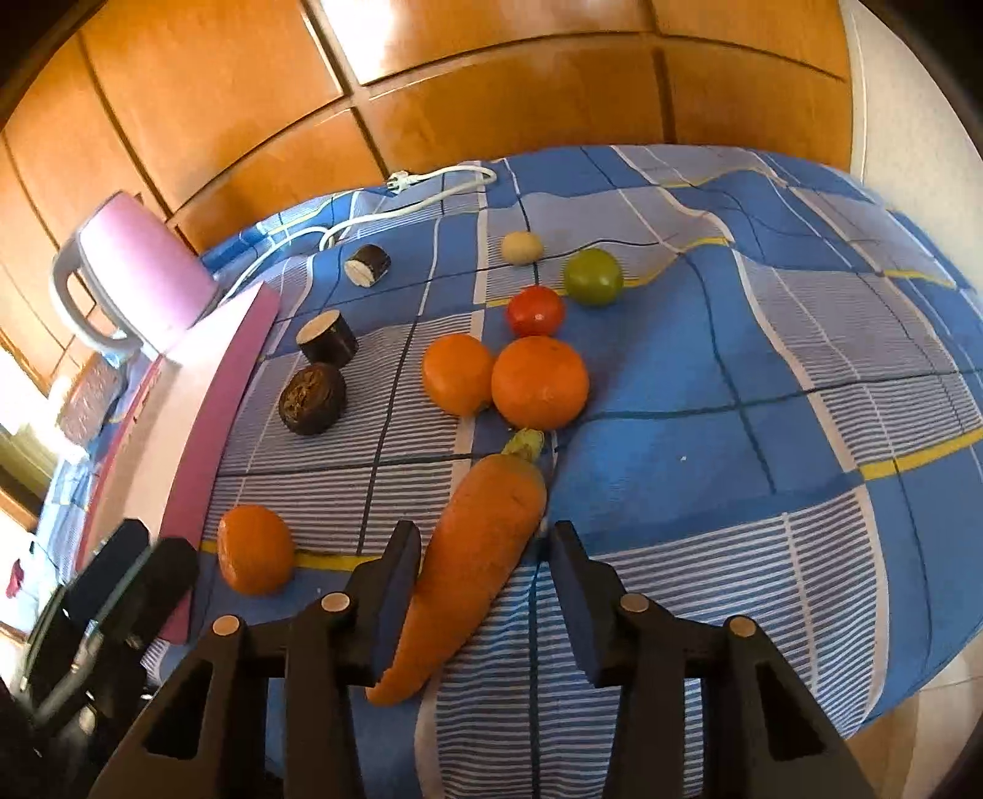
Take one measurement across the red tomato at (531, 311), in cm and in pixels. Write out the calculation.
Actual size ≈ 3.0 cm
Edge pixels: (505, 313), (565, 309)
Size in the image = sqrt((565 - 505)^2 + (313 - 309)^2) = 60 px
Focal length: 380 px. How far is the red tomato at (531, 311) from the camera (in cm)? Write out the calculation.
Distance from the camera = focal length * actual size / size in the image = 380 * 3.0 / 60 = 19.0 cm
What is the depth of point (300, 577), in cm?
14.2
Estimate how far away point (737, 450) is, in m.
0.123
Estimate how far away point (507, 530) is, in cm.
11.1
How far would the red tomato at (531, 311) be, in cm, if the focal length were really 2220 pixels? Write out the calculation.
Distance from the camera = focal length * actual size / size in the image = 2220 * 3.0 / 60 = 111.0 cm
